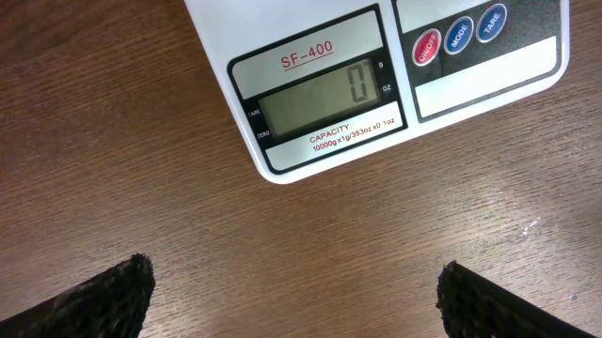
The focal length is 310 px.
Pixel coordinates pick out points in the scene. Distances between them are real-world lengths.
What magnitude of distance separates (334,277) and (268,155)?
0.280 feet

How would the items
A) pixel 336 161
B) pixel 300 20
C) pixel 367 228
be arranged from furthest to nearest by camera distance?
pixel 367 228 → pixel 336 161 → pixel 300 20

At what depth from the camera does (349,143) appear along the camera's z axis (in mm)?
144

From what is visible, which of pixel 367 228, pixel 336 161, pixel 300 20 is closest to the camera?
pixel 300 20

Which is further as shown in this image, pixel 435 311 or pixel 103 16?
pixel 435 311

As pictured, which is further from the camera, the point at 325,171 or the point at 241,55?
the point at 325,171

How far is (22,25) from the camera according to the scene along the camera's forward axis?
0.470 ft

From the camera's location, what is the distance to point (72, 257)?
17.2 cm

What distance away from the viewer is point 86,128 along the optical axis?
0.508 feet

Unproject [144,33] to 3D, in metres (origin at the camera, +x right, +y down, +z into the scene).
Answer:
(-0.075, -0.065, 0.145)

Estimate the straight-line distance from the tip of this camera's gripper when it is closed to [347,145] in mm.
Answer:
71

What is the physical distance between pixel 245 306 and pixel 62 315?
0.132 metres

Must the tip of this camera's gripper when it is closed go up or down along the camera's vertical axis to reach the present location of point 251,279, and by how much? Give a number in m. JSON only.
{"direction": "down", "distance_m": 0.030}

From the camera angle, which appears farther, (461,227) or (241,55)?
(461,227)

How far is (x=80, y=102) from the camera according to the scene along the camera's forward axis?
0.152m

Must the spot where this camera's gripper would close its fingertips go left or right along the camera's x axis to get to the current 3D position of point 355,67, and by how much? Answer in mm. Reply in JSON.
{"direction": "right", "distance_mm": 24}

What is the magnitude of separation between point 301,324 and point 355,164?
0.104 meters

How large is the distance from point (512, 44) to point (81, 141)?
0.212 m

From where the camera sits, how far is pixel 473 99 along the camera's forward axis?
141mm

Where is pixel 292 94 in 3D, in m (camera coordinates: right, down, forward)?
(-0.004, -0.033, 0.135)

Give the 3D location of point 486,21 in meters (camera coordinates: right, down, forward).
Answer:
(0.080, -0.064, 0.130)

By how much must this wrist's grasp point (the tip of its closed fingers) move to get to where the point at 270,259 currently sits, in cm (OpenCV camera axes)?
(-1.7, 1.8, 8.0)

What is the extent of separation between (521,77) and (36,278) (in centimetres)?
27.7

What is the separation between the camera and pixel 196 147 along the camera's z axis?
159mm

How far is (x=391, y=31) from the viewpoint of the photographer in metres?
0.129

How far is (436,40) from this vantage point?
0.131 metres

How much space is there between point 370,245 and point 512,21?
0.417 ft
